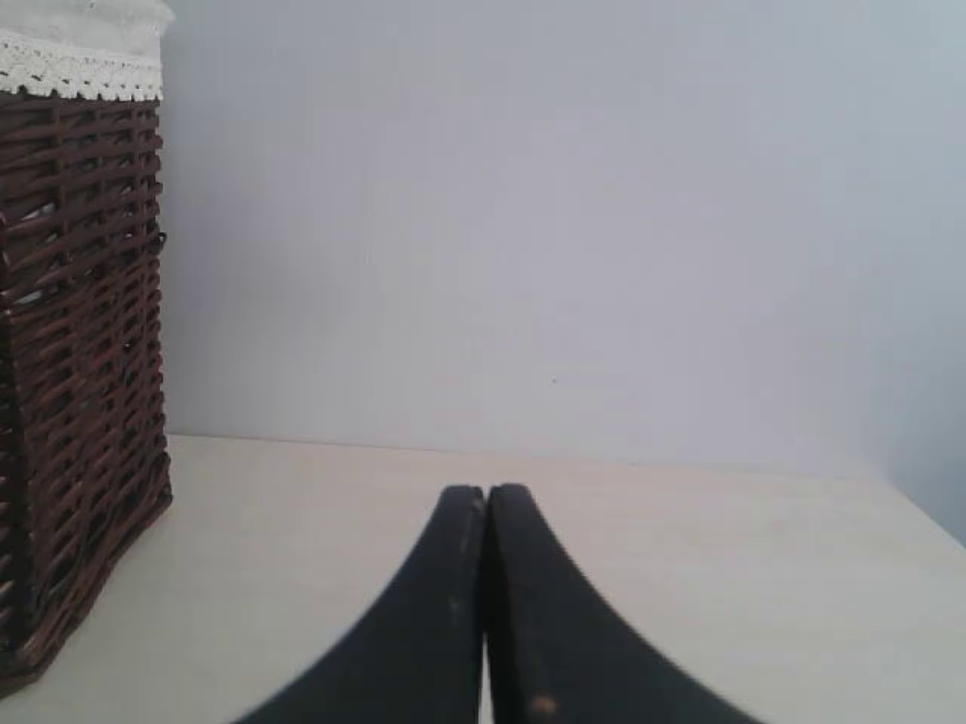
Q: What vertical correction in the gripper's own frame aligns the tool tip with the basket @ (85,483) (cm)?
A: Down 16.0 cm.
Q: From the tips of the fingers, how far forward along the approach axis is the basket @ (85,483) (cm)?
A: 27.8 cm.
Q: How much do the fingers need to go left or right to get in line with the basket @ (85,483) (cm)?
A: Left 22.7 cm.
